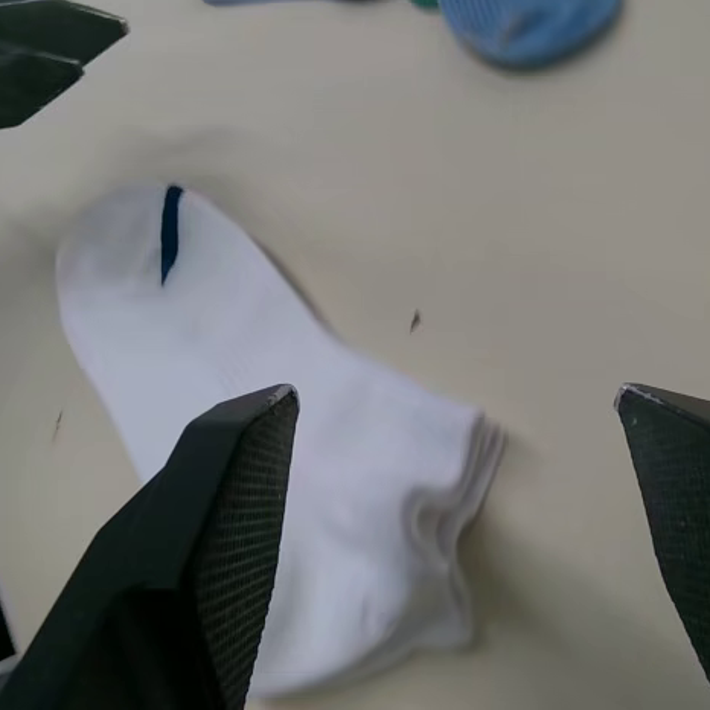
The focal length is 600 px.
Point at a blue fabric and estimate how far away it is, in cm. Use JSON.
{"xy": [521, 23], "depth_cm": 24.7}
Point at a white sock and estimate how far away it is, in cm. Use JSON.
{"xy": [396, 462], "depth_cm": 16.6}
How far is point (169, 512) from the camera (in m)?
0.062
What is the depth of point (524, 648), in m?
0.134
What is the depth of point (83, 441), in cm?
22.8
